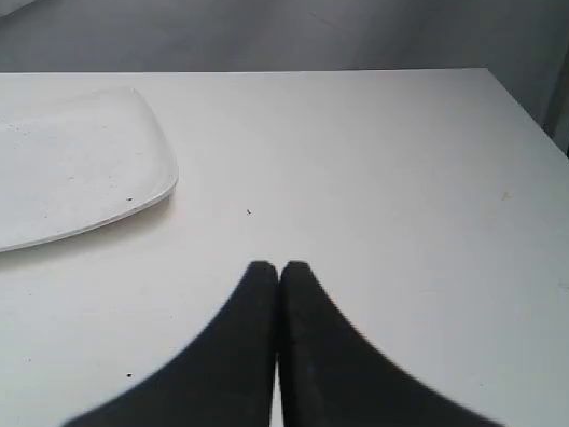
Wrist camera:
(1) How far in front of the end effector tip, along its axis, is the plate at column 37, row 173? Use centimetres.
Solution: Approx. 34.5 centimetres.
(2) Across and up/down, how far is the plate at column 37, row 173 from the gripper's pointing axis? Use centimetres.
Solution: 20.4 centimetres to the left, then 8.6 centimetres down.
